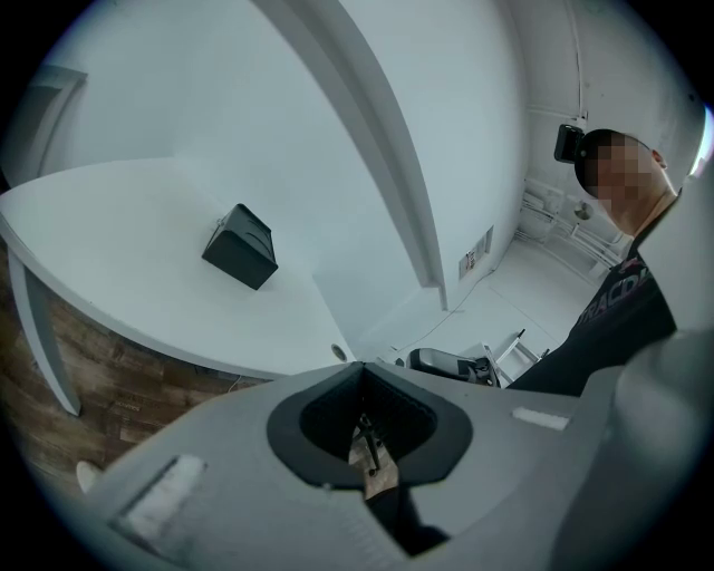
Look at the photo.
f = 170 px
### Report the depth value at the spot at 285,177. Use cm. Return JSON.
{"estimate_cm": 54.6}

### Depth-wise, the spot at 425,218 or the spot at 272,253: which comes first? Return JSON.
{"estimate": "spot at 272,253"}

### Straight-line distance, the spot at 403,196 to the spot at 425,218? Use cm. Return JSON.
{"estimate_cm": 17.7}

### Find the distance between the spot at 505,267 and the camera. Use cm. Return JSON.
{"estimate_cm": 178.5}

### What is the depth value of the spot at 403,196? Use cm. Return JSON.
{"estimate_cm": 84.5}

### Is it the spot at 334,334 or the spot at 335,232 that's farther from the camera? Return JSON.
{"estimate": "spot at 335,232"}

